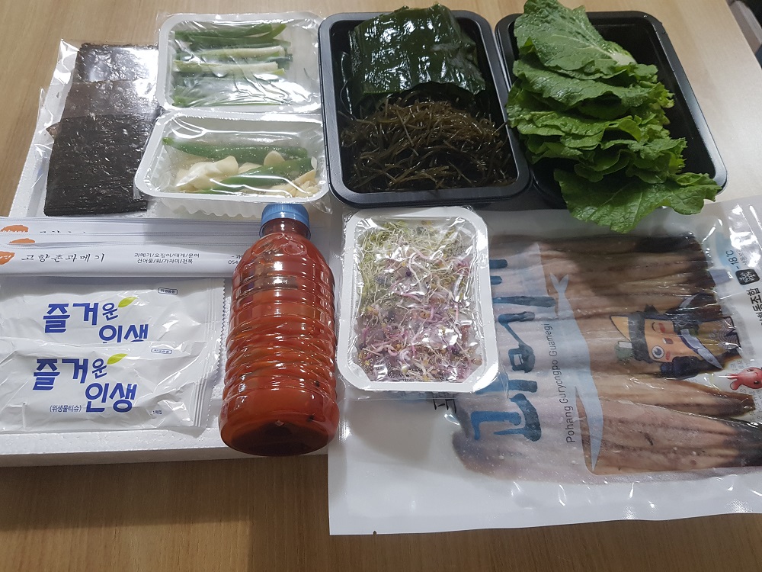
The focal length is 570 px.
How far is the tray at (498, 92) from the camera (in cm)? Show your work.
Edges: (326, 167), (529, 168)
Real size ≈ 17.1 cm
Apparent size = √((529 - 326)² + (168 - 167)²) = 203 px
Depth = focal length × real size / apparent size = 570 × 17.1 / 203 = 48.0 cm
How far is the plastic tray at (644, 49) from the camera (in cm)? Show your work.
Edges: (497, 23), (725, 186)
Real size ≈ 23.9 cm
Apparent size = √((725 - 497)² + (186 - 23)²) = 280 px
Depth = focal length × real size / apparent size = 570 × 23.9 / 280 = 48.7 cm
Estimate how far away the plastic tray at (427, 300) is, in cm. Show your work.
Edges: (417, 208), (417, 393)
Real size ≈ 12.6 cm
Apparent size = 393 - 208 = 185 px
Depth = focal length × real size / apparent size = 570 × 12.6 / 185 = 38.8 cm
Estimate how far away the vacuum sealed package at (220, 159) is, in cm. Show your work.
Edges: (135, 173), (327, 178)
Real size ≈ 15.0 cm
Apparent size = √((327 - 135)² + (178 - 173)²) = 192 px
Depth = focal length × real size / apparent size = 570 × 15.0 / 192 = 44.5 cm
